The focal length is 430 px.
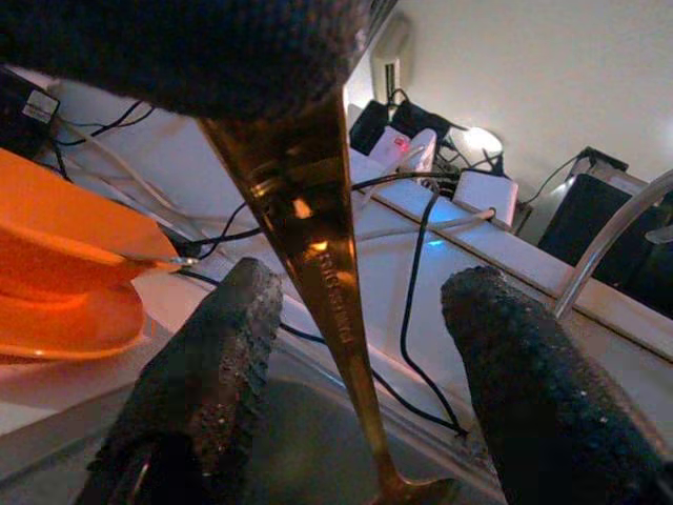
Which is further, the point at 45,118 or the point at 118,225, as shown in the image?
the point at 45,118

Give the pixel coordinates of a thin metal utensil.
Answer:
[317, 273]

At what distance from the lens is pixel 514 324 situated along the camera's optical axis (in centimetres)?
7.4

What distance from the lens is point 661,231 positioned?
27.1cm

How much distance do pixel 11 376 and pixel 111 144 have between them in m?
0.46

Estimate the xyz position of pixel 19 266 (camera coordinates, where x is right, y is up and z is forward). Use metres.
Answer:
(-0.174, -0.011, 0.228)

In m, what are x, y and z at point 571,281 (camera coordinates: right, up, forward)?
(0.245, -0.036, 0.437)

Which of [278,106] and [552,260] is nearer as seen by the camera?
[278,106]

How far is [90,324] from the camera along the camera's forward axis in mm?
276

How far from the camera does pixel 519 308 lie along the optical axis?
7.8 cm

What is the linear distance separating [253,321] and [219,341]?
0.034 ft

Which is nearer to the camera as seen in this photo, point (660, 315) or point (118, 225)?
point (118, 225)

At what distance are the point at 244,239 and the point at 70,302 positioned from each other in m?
0.26

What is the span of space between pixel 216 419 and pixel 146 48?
0.159 feet

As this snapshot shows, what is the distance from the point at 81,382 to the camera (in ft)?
0.75

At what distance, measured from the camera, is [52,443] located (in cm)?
18.0

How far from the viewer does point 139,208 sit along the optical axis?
55.9 cm

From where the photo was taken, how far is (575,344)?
0.235 feet
